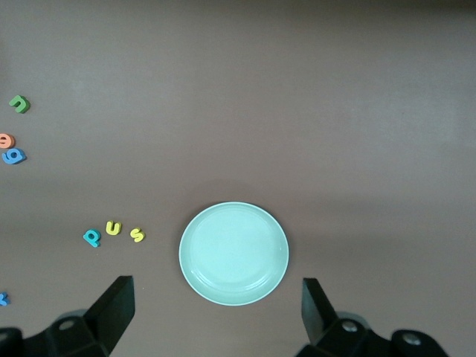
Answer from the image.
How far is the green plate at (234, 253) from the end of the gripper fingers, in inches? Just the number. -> 15
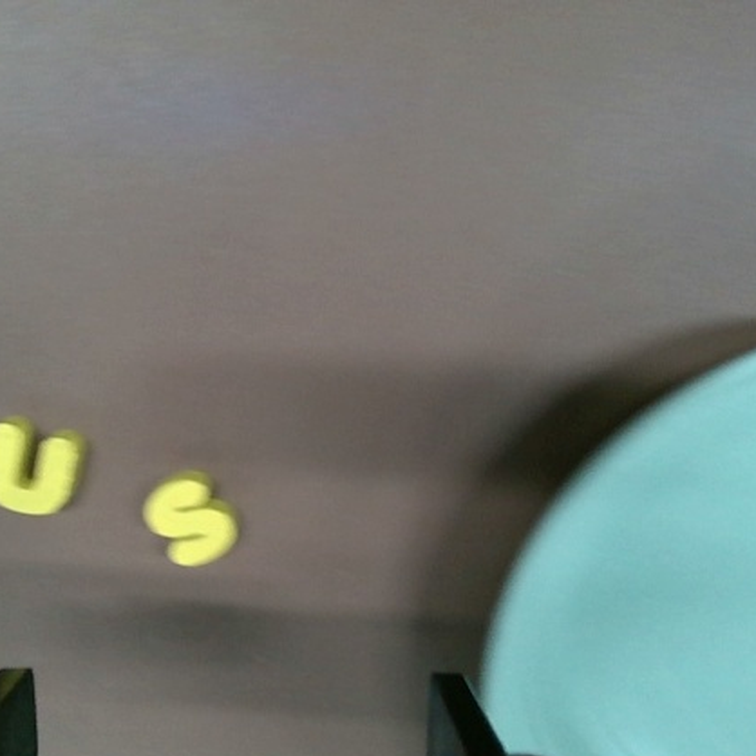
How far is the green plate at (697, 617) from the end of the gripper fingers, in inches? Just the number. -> 5
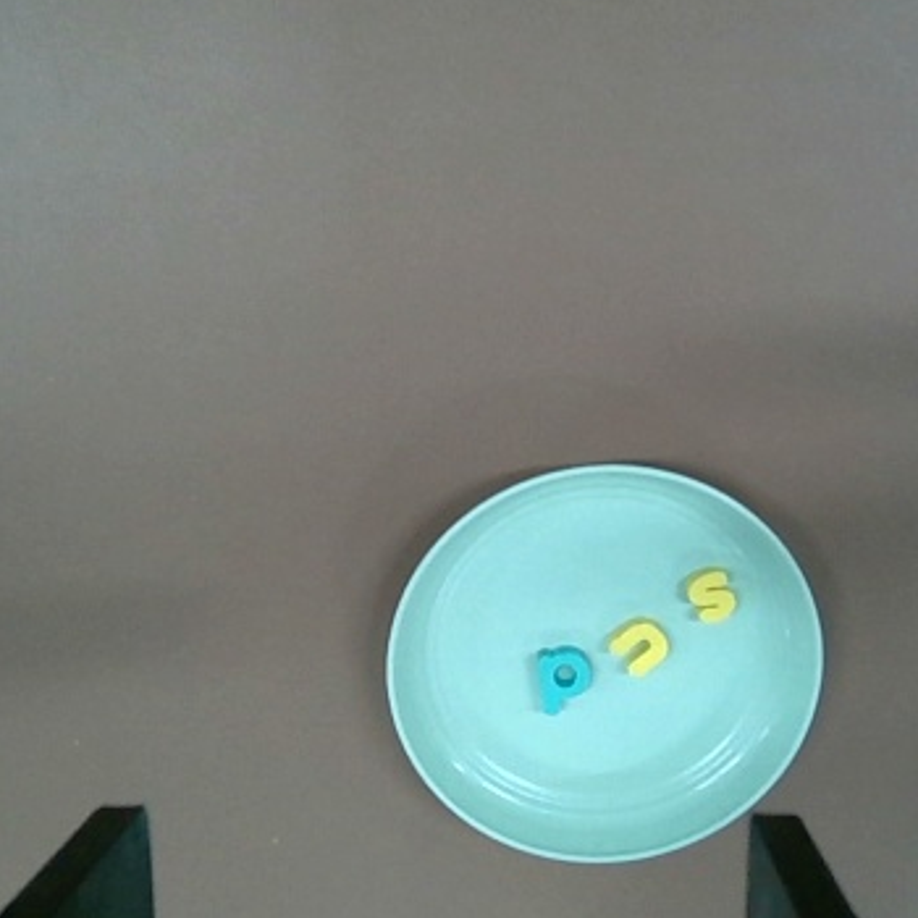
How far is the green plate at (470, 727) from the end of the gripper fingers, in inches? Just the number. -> 13
